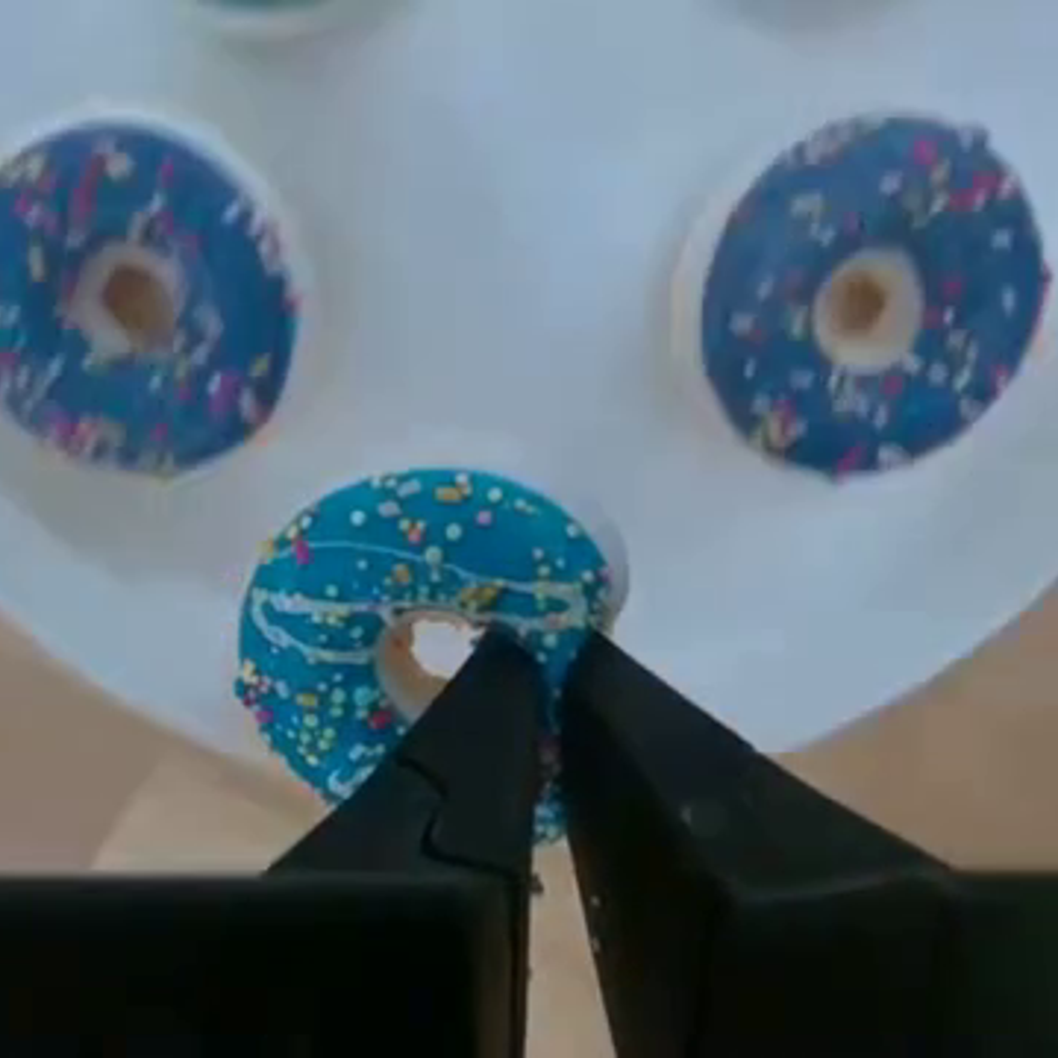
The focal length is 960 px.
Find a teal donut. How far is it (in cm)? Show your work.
Pixel: (395, 574)
Endpoints: (237, 693), (582, 530)
Apparent span = sqrt((582 - 237)^2 + (693 - 530)^2) = 382 px
Real span: about 4.4 cm
Distance from the camera = focal length * real span / apparent span = 960 * 4.4 / 382 = 11.1 cm
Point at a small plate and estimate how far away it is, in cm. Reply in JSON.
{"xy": [486, 295], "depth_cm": 12.9}
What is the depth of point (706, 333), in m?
0.126
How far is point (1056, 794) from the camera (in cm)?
17.4
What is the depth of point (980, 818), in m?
0.176
